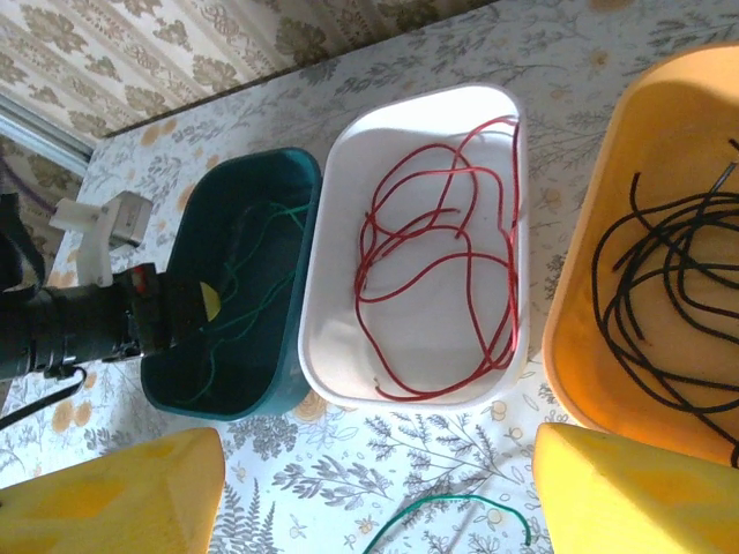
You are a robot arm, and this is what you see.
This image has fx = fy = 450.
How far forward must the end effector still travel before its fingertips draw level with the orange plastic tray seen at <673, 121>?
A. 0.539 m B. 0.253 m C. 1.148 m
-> B
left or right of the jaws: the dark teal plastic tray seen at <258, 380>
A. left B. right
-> A
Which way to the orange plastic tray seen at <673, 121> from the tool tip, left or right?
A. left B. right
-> B
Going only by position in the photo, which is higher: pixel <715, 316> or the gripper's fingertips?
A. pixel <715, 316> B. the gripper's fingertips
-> A
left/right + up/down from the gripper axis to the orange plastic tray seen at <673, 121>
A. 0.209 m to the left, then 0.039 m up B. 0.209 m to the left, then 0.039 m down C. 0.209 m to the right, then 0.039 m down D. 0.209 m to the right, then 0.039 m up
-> D
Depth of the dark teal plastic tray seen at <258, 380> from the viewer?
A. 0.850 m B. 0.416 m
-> B
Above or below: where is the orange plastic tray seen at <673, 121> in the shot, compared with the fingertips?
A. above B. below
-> A
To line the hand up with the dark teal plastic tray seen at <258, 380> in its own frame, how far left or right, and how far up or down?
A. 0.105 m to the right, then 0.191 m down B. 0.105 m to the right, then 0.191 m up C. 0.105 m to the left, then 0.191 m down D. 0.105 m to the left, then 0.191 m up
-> C
